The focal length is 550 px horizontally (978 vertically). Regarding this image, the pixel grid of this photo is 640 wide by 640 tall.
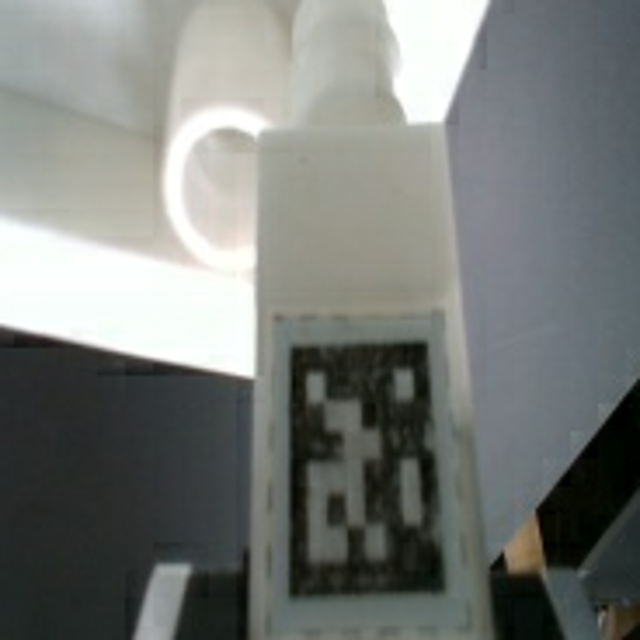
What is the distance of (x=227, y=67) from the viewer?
133 millimetres

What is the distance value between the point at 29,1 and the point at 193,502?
16.0 cm

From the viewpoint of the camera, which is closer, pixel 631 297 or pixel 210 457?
pixel 631 297

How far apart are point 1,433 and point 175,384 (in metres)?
0.075

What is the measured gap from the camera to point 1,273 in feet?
0.481

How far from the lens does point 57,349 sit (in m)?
0.209

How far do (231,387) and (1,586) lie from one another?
16.4cm

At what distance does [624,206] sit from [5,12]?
196 millimetres

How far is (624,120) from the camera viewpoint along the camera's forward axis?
0.573 feet

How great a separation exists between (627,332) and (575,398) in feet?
0.096

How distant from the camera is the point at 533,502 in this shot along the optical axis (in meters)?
0.293

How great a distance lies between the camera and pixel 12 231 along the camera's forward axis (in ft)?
0.462

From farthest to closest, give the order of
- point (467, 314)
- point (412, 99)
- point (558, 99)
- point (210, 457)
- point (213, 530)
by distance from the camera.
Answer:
point (213, 530) → point (210, 457) → point (467, 314) → point (558, 99) → point (412, 99)

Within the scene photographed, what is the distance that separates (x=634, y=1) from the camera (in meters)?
0.155

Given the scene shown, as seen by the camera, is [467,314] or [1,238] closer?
[1,238]

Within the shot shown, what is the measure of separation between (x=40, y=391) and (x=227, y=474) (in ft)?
0.269

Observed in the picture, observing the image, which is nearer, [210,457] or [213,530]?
[210,457]

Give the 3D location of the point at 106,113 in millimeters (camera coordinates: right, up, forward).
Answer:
(-61, 33, 157)

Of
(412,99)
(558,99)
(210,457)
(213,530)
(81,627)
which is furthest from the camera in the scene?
(81,627)

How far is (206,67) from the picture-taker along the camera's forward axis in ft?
0.437

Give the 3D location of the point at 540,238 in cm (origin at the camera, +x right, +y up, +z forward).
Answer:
(8.0, 1.7, 19.7)

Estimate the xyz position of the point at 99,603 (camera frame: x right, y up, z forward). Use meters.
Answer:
(-0.125, -0.091, 0.315)

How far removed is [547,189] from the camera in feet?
0.612
